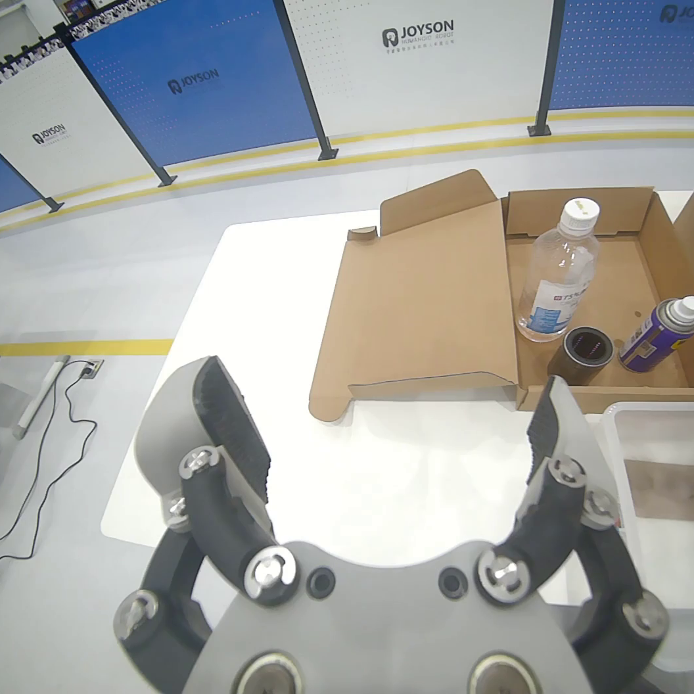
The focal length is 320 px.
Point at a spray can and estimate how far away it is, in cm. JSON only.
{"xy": [677, 319], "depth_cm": 29.4}
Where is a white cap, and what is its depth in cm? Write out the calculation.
Pixel: (581, 213)
Edge pixels: (572, 235), (586, 198)
Span in the image = √((586 - 572)² + (235 - 198)²) = 40 px
Real span ≈ 3.3 cm
Distance = focal length × real span / span in the image = 320 × 3.3 / 40 = 26.4 cm
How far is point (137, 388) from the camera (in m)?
1.515
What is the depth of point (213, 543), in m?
0.067
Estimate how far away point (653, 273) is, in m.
0.431
